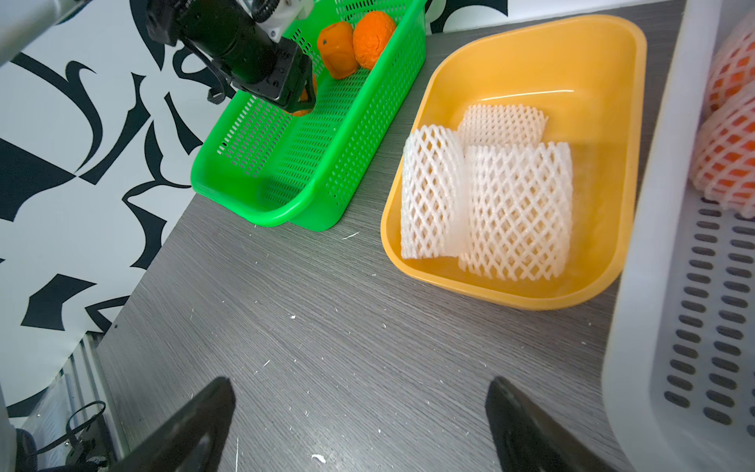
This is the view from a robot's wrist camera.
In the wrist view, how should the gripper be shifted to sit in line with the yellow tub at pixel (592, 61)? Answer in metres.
right 0.205, then up 0.115
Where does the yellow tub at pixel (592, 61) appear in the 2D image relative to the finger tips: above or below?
above
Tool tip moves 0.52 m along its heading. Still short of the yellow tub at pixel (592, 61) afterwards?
nope
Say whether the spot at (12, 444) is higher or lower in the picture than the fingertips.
lower
